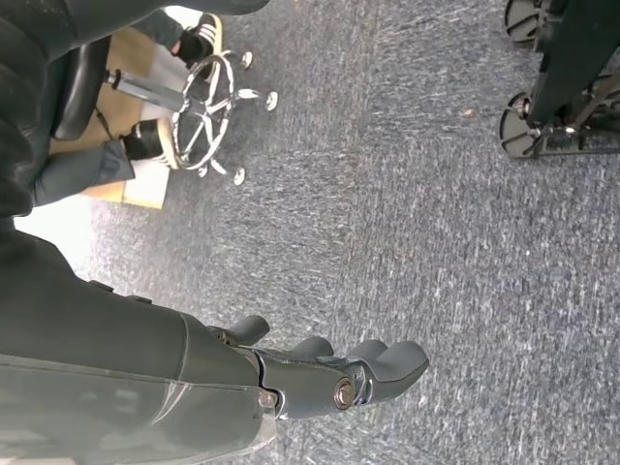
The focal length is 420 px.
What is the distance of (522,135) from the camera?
64.0 centimetres

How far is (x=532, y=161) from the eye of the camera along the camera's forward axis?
64.5cm

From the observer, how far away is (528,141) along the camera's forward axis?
633mm

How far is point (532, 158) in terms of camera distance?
25.39 inches

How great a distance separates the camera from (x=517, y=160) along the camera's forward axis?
0.663 meters

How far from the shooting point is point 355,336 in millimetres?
843

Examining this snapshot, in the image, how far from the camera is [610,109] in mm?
551

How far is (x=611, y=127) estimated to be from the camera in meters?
0.545

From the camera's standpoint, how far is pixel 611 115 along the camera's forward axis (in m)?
0.547
